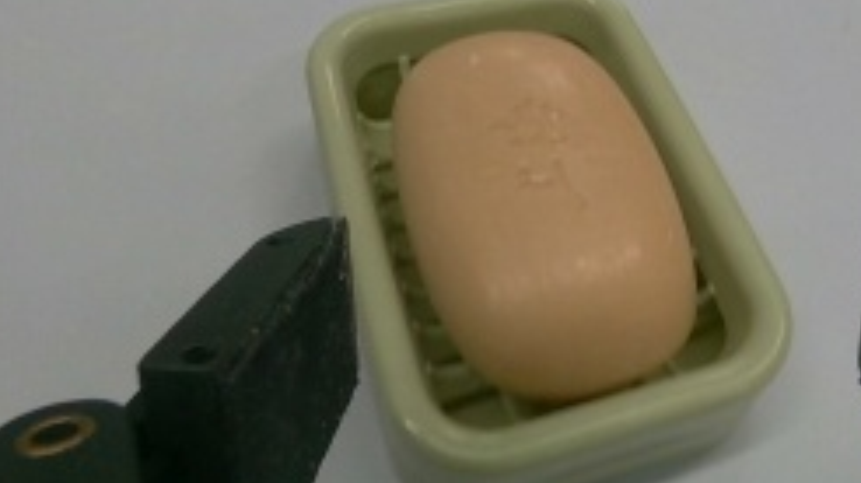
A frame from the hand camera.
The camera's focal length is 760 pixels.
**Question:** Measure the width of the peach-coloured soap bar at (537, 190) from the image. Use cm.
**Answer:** Approximately 5 centimeters

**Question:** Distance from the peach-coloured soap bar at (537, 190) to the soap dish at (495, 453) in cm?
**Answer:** Approximately 5 centimeters

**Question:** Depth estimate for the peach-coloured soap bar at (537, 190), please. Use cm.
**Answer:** Approximately 15 centimeters

